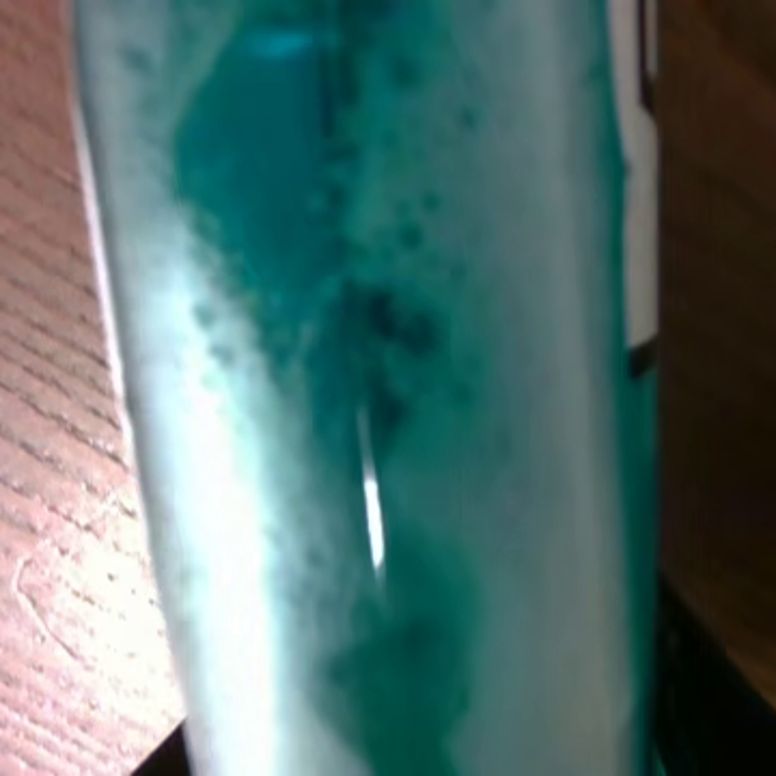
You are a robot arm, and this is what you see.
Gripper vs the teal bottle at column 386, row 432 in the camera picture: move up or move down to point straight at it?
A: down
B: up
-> B
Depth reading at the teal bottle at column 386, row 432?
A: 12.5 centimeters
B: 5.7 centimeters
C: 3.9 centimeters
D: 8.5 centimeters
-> B
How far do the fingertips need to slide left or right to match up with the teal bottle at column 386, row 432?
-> 0.4 centimeters left.
